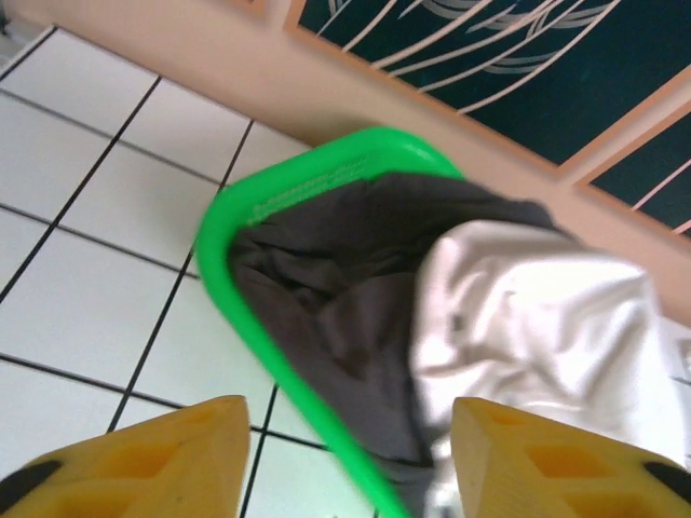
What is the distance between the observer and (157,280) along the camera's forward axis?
33.6cm

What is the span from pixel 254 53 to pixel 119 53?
14.1 centimetres

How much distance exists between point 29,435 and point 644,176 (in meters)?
0.584

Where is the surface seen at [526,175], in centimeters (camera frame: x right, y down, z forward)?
(20.4, -9.6, 47.4)

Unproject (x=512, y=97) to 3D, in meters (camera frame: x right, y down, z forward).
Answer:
(0.161, -0.157, 0.405)

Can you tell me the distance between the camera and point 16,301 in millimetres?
288

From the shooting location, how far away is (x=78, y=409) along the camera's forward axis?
275 mm

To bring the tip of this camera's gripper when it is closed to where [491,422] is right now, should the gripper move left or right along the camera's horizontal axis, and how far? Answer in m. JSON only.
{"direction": "right", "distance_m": 0.025}

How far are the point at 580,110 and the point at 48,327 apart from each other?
1.583 ft

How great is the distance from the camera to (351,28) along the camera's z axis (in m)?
0.376

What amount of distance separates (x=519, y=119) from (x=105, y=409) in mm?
434

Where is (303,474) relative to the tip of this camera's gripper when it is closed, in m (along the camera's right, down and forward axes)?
(-0.031, 0.123, 0.221)

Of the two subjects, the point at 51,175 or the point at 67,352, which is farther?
the point at 51,175

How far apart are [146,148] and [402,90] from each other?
24.7 cm

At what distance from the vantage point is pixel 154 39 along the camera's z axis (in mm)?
408

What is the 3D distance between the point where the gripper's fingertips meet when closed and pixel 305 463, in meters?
0.255

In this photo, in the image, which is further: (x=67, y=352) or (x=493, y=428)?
(x=67, y=352)

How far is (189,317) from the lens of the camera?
1.091 feet

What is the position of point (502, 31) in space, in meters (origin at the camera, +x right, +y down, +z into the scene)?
(0.135, -0.194, 0.358)

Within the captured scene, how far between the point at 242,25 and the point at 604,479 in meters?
0.428

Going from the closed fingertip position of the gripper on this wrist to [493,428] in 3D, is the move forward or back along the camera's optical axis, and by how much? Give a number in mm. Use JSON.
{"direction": "back", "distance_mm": 19}

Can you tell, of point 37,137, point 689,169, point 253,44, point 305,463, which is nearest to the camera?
point 305,463

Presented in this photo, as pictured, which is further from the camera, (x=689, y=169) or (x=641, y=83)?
(x=689, y=169)

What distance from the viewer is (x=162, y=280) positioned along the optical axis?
0.338 metres

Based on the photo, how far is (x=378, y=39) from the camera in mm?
380

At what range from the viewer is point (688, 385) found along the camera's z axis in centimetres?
56.5

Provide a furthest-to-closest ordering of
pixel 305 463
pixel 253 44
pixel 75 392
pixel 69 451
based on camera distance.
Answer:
pixel 253 44
pixel 305 463
pixel 75 392
pixel 69 451
